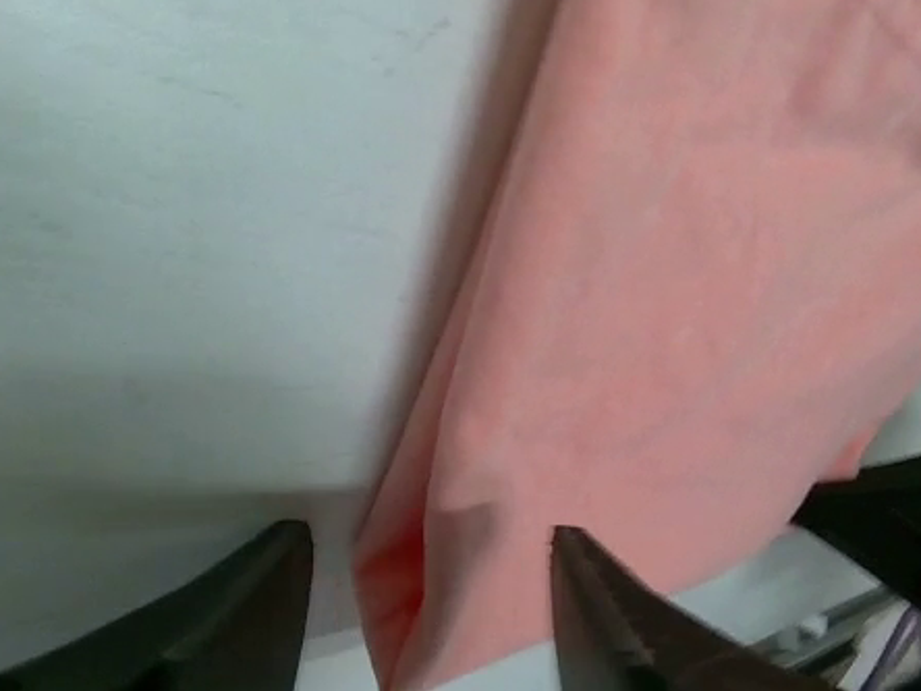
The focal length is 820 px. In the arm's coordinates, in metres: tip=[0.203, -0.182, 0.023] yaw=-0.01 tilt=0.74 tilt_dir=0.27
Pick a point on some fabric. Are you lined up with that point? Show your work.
Fabric: pixel (791, 152)
Where the gripper would land if lowered vertically: (378, 500)
Error right in the image ~ 0.119 m
Error up in the image ~ 0.040 m
Image right, in the arm's axes = (cos(yaw), sin(yaw)) = (cos(-0.01), sin(-0.01)) = (1.000, -0.010)
Image up, in the arm's axes = (-sin(yaw), cos(yaw)) = (0.010, 1.000)
Move = error right * image right + error up * image up = 0.119 * (1.000, -0.010) + 0.040 * (0.010, 1.000) = (0.119, 0.039) m
Goal = tip + move = (0.203, -0.182) + (0.119, 0.039) = (0.322, -0.143) m
Length of the move = sqrt(0.119**2 + 0.039**2) = 0.125 m
Lined up (within 0.02 m)? 0.125 >= 0.02, so no
